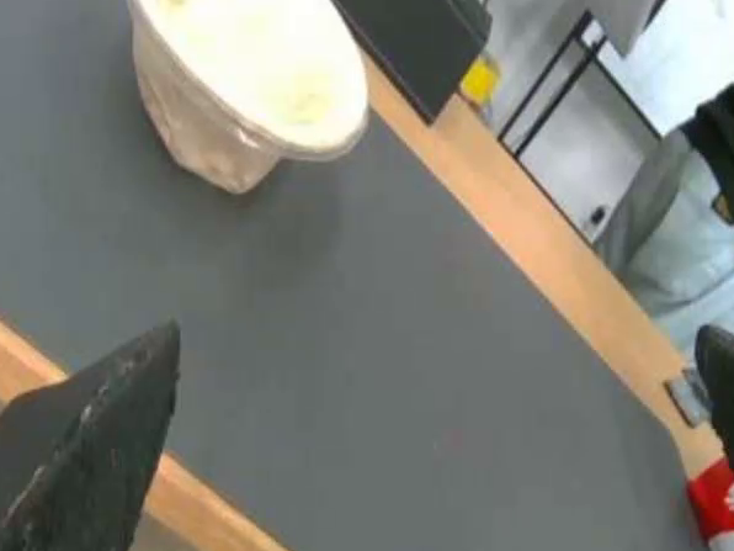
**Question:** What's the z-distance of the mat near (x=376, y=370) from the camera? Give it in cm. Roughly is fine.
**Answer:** 34 centimeters

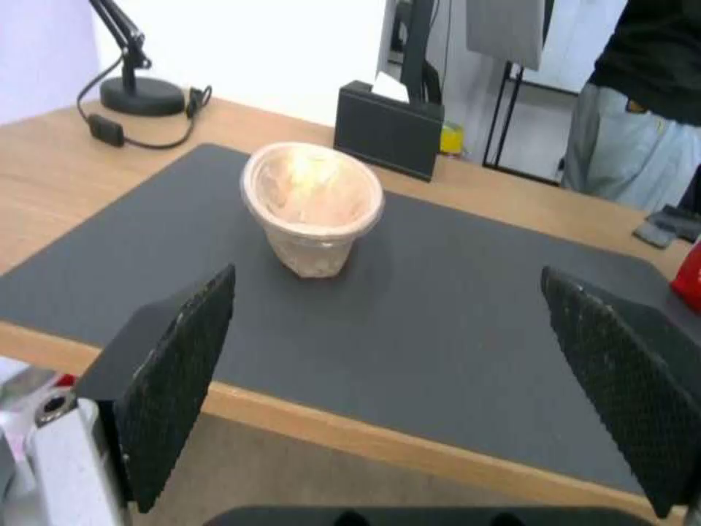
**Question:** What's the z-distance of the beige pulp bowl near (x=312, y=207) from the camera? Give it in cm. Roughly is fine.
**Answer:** 44 centimeters

